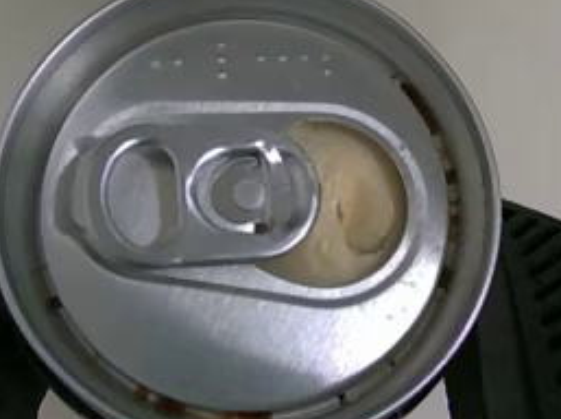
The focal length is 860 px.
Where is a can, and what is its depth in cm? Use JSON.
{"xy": [247, 214], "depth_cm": 10.3}
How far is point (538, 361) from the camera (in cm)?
9.1
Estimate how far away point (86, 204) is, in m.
0.103
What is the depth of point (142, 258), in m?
0.101
